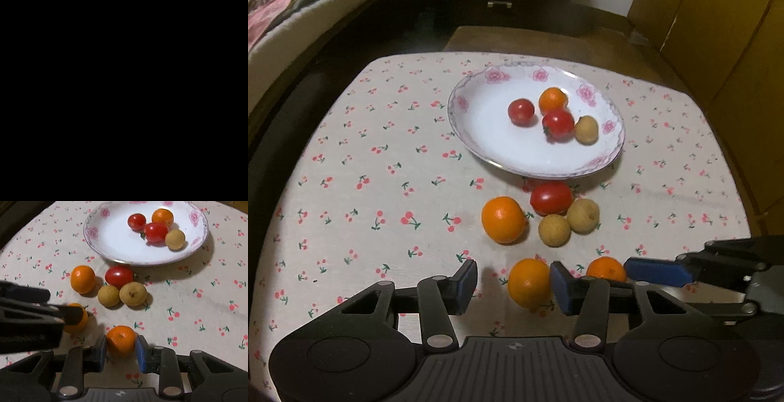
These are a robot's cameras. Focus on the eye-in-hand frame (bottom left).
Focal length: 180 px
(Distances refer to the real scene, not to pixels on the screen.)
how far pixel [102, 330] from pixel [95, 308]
It comes to 31 millimeters.
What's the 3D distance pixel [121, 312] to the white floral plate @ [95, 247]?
About 90 millimeters apart.
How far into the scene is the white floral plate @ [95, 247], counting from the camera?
Looks like 220 millimeters.
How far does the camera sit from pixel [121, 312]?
209 millimeters.
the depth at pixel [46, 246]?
It's 287 millimeters away.
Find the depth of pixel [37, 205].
Roughly 370 millimeters.
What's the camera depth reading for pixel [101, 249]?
229 millimeters or so.
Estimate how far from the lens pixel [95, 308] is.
Roughly 217 millimeters.
